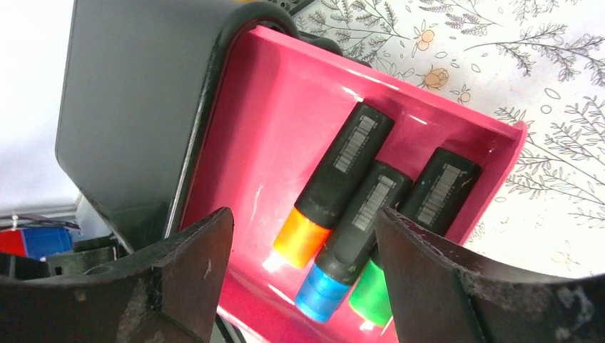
Is the pink tray seen at (285, 121) found on the right side of the jaws from the camera's view? Write 1 for yes and 0 for no.
0
how far forward must the claw go to be level with the pink tray seen at (285, 121)
(Unit: metres)
0.070
